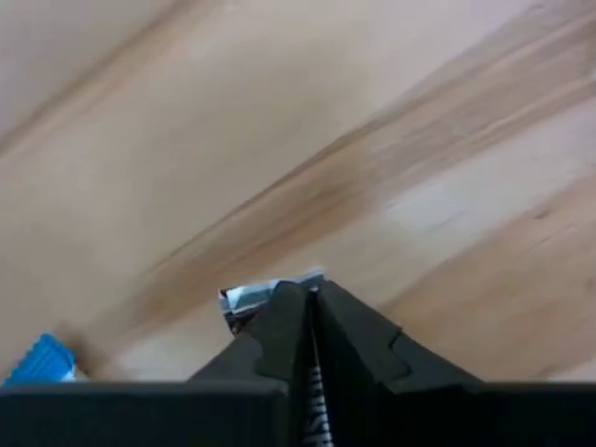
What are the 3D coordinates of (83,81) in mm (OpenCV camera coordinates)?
(-60, -39, 108)

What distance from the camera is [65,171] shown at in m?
0.110

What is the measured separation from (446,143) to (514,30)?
3.2cm

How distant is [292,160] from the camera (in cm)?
10.8

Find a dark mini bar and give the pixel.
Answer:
(260, 299)

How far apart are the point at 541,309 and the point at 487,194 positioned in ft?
0.113

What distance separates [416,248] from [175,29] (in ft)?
0.286

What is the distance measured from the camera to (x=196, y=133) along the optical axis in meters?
0.108

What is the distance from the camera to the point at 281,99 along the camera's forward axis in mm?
107

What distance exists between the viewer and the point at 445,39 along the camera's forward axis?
0.342ft

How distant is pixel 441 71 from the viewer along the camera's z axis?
105 mm

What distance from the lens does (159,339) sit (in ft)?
0.375

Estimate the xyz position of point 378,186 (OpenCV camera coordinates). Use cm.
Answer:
(2.1, -1.0, 10.8)

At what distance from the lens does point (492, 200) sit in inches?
4.24

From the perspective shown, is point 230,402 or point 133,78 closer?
point 230,402

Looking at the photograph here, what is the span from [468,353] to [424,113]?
6.5cm

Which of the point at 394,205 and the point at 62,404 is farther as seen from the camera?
the point at 394,205
